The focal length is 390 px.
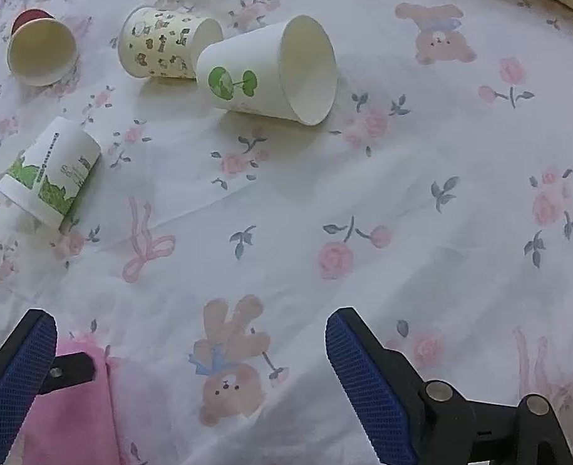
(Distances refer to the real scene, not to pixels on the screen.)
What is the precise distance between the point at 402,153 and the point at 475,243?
0.071 m

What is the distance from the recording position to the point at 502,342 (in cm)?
17.6

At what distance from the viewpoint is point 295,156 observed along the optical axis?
0.257 metres

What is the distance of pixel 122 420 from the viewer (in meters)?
0.227

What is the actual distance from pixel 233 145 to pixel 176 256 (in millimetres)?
90

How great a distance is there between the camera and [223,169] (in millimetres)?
270

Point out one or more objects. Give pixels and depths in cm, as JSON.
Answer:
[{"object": "white floral sheet", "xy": [426, 194], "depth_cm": 21.8}]

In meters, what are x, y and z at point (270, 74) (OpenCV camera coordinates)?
(-0.006, -0.091, 0.211)

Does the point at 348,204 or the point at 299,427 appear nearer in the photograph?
the point at 299,427

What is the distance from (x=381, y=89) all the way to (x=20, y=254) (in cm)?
34.0

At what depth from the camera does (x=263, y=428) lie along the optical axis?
19.7 centimetres

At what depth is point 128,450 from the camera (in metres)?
0.217

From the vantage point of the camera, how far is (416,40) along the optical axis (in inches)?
9.54

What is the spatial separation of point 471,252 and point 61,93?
0.425m

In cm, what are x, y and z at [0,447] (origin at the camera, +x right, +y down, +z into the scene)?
(-6.1, 5.2, 6.0)

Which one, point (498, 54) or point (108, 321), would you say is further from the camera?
point (108, 321)

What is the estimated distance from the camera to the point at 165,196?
27.5 centimetres

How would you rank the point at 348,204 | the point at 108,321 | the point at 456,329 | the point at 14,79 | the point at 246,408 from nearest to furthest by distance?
the point at 456,329 < the point at 246,408 < the point at 348,204 < the point at 108,321 < the point at 14,79
